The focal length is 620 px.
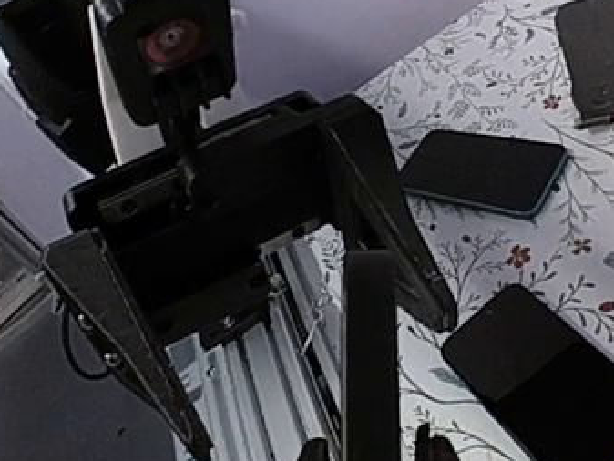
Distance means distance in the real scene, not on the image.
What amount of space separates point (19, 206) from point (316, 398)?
1.688ft

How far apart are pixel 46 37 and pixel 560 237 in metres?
0.342

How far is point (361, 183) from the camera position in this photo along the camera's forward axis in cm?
19.8

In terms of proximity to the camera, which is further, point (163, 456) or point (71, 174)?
point (71, 174)

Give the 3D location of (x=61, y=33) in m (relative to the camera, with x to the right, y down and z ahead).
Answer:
(-0.102, -0.077, 0.231)

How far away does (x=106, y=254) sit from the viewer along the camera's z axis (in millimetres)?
187

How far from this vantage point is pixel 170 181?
212mm

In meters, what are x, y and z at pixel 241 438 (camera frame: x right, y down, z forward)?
(-0.051, 0.156, 0.450)

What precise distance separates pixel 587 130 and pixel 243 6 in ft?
1.389

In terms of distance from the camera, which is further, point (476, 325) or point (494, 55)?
point (494, 55)

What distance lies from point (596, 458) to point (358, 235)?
0.625 ft

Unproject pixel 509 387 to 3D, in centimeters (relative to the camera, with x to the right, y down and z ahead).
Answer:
(11.7, 9.5, 34.8)

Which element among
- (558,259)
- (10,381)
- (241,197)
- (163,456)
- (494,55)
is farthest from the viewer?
(10,381)

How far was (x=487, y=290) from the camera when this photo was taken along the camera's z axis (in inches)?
16.36

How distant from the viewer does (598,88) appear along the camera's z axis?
0.432 metres

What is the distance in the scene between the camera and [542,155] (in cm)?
45.4

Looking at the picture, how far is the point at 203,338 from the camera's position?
0.545 meters

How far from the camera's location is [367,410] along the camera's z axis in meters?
0.077

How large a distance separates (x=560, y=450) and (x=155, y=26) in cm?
28.9

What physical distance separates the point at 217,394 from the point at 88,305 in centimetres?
34.1

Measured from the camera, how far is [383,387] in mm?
79

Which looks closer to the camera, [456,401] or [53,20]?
[53,20]

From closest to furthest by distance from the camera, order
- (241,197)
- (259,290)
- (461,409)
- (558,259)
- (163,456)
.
(241,197) < (259,290) < (461,409) < (558,259) < (163,456)
